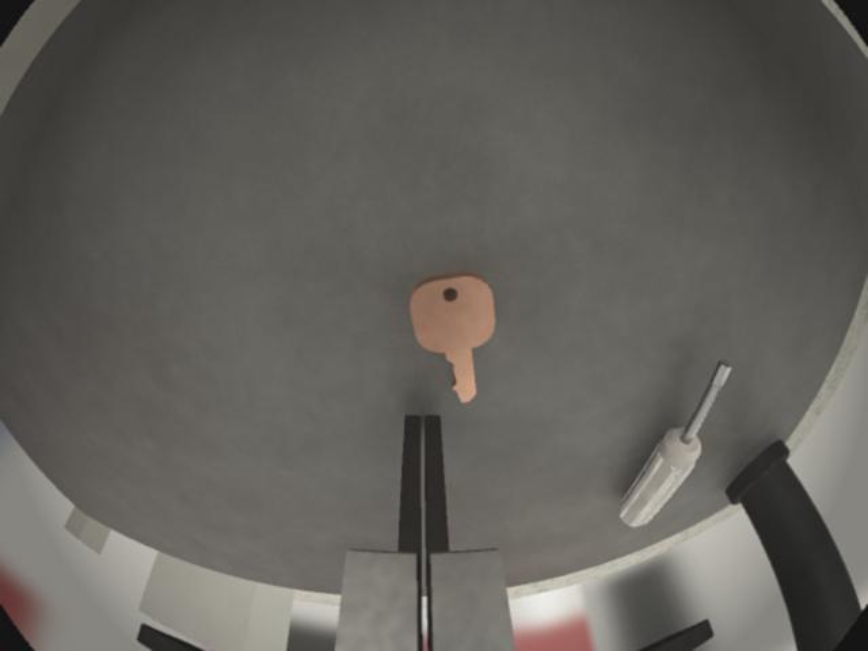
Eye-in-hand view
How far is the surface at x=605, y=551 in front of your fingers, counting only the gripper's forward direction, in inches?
0.6 in ahead.
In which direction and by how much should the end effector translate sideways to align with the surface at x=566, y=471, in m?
For the surface at x=566, y=471: 0.069 m right.
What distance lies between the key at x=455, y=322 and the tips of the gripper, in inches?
Distance is 1.8 in.
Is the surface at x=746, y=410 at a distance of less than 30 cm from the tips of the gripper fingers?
yep
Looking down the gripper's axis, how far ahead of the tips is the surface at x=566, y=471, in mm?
That'd be 5 mm.
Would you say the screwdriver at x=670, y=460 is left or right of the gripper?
Pretty sure it's right.
